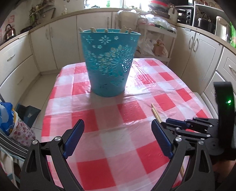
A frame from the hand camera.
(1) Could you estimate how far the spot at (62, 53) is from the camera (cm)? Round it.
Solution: I'd estimate 88 centimetres.
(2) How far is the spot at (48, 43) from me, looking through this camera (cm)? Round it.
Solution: The depth is 73 centimetres.
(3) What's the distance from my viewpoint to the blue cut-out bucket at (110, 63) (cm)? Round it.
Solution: Maybe 16 centimetres.
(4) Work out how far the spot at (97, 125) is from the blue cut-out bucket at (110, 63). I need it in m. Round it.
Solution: Just about 0.13 metres.
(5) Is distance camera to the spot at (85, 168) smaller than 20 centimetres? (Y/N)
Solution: Y
